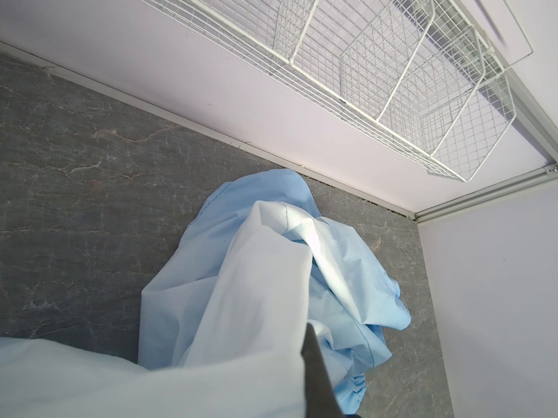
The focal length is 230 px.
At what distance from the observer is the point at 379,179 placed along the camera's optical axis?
2.212 feet

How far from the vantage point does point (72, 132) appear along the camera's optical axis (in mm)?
379

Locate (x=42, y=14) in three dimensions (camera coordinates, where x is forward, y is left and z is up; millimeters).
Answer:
(348, 338, 260)

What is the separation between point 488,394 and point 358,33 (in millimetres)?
826

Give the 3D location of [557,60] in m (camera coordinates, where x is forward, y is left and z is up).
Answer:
(0.341, -0.431, 0.215)

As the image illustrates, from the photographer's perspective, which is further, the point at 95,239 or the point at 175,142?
the point at 175,142

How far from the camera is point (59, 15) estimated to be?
348 mm

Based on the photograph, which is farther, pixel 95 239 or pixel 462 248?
pixel 462 248

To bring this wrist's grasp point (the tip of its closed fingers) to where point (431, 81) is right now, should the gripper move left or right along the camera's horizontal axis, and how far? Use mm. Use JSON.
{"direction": "right", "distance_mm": 258}

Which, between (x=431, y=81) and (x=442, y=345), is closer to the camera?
(x=431, y=81)

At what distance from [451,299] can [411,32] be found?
70.1 cm

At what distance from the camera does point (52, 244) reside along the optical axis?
326mm

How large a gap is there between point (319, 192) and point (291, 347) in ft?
1.804

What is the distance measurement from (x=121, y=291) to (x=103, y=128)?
0.822ft

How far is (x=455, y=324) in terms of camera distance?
0.668 meters

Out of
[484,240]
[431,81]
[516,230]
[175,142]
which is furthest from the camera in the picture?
[484,240]

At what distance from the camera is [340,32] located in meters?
0.335

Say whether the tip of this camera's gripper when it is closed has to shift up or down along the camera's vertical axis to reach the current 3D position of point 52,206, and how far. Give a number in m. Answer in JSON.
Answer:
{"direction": "up", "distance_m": 0.053}

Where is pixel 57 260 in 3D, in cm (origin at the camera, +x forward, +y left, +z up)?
(32.3, 29.1, -6.3)

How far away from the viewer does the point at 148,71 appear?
1.367ft

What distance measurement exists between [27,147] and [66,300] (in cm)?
21.1

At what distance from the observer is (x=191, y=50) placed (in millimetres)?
382

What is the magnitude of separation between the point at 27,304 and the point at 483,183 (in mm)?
987

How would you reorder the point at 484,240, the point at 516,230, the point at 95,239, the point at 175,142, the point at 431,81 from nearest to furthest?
the point at 95,239 < the point at 431,81 < the point at 175,142 < the point at 516,230 < the point at 484,240

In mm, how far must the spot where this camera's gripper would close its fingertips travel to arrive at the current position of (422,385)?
705

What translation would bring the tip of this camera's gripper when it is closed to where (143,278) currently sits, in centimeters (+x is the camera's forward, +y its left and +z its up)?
(26.9, 20.5, -4.8)

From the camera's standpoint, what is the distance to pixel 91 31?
36.4 centimetres
